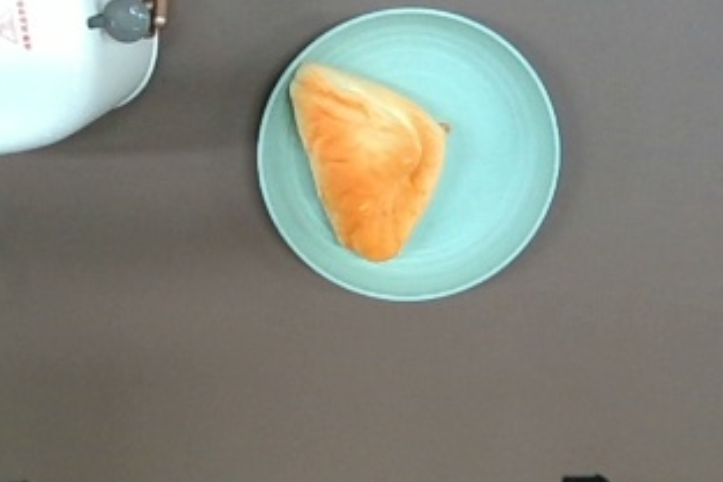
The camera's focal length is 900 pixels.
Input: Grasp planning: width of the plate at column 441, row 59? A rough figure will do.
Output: Around 20 cm across.
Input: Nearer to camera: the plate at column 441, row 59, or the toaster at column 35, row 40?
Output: The toaster is the nearer one.
